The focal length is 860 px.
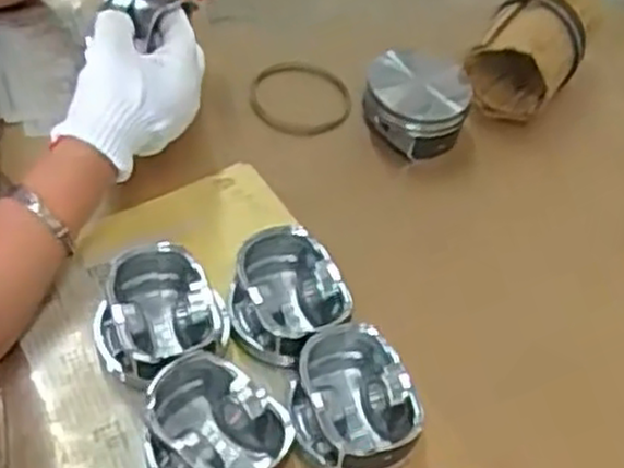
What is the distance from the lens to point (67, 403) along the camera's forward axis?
0.528 m

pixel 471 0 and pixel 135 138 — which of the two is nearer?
pixel 135 138

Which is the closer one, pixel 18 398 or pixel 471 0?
pixel 18 398

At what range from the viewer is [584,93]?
809 millimetres

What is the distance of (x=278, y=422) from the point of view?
0.503m

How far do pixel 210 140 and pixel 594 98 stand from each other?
0.371m

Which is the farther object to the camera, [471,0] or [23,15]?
[471,0]

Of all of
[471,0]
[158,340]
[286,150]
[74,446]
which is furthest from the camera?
[471,0]

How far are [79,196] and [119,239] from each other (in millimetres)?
54

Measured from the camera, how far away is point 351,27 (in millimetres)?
865

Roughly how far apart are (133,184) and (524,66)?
1.138 feet

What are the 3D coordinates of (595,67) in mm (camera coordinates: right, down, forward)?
(272, -160, 829)

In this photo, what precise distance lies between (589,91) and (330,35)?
10.09 inches

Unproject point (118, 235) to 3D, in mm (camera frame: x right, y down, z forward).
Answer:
(-141, 1, 622)

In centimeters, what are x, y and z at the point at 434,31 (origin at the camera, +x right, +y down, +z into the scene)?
(12.7, -21.0, 89.5)

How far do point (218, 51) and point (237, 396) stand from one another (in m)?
0.370

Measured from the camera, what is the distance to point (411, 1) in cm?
88.5

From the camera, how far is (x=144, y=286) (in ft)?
1.873

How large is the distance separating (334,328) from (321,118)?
0.243 m

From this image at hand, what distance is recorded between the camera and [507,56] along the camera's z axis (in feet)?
2.401

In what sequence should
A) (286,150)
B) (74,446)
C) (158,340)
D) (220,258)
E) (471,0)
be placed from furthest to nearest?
(471,0)
(286,150)
(220,258)
(158,340)
(74,446)

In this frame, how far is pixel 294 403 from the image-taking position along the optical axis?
21.12 inches

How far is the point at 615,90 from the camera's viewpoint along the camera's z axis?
829 mm
